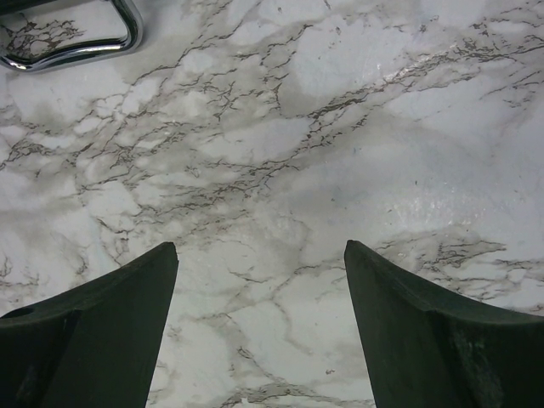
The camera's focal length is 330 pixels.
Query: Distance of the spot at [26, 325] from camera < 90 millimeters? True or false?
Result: True.
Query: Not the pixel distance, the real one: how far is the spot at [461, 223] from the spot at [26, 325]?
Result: Approximately 222 millimeters.
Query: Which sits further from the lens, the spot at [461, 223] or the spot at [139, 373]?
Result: The spot at [461, 223].
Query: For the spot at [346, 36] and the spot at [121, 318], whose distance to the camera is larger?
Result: The spot at [346, 36].
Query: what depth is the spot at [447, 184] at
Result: Approximately 205 millimeters.
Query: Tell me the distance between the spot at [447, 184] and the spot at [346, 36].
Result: Approximately 108 millimeters.
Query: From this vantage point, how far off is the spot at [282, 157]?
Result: Approximately 219 millimeters.
